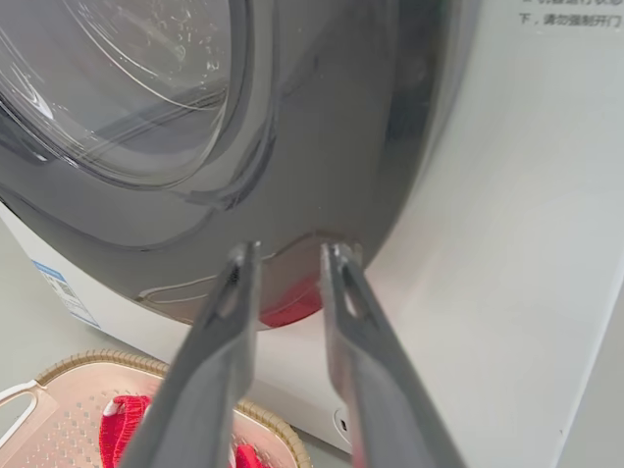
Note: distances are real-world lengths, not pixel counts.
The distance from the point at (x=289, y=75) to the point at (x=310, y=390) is 284 millimeters.
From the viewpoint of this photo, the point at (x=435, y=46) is 125 millimeters away.
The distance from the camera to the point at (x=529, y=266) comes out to 201 millimeters.
